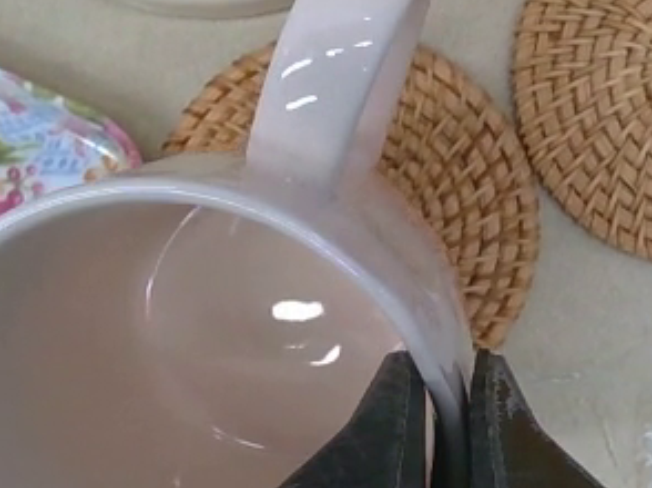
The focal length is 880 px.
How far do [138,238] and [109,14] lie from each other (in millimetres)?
107

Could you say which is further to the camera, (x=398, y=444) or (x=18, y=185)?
(x=18, y=185)

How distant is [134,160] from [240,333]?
0.085m

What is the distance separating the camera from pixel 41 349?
0.158 m

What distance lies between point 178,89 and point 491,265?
3.85 inches

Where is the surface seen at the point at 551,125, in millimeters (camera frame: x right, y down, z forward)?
(59, -31, 226)

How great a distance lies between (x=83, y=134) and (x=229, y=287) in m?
0.098

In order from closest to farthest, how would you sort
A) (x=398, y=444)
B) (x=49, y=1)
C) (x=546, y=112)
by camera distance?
(x=398, y=444) < (x=546, y=112) < (x=49, y=1)

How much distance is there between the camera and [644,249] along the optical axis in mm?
223

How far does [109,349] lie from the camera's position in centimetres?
17.1

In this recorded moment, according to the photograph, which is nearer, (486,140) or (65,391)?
(65,391)

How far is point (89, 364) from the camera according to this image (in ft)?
0.549

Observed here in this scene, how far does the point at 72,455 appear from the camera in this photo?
6.43 inches

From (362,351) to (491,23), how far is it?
0.350 ft

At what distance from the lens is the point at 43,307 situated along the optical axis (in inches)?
6.08

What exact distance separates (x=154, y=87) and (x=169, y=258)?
9.0 centimetres

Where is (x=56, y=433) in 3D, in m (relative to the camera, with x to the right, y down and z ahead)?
(-0.047, 0.034, 0.162)

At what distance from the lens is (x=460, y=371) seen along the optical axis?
128mm

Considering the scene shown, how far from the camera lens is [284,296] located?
6.75 inches

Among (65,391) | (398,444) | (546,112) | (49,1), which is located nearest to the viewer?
(398,444)

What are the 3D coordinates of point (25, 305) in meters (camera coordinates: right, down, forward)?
(-0.049, 0.010, 0.151)

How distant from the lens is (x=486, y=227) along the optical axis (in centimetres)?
23.2

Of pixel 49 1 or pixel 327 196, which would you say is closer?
pixel 327 196
